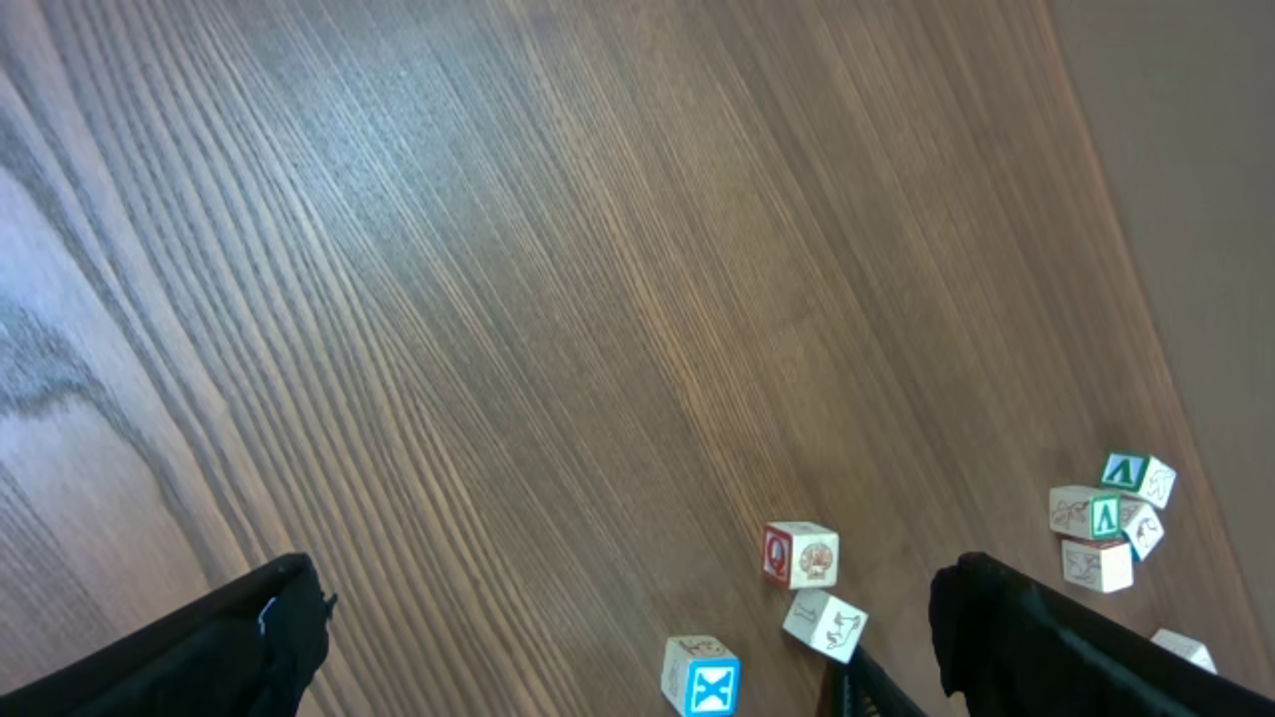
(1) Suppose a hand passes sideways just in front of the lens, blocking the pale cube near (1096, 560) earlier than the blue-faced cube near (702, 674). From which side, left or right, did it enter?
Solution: right
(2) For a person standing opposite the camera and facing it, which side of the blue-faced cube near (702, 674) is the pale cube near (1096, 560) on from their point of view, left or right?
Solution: left
